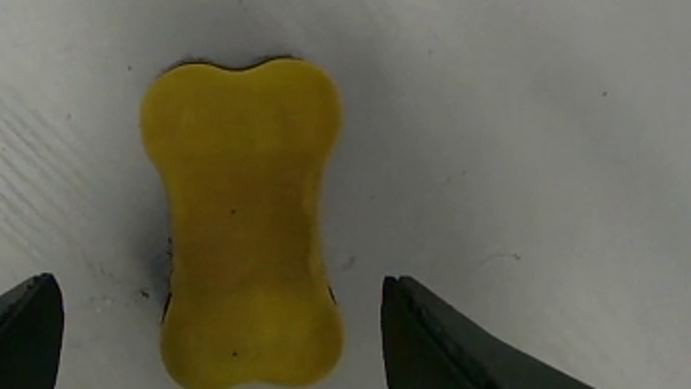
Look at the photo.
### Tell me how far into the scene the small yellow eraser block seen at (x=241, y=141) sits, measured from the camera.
6.1 inches

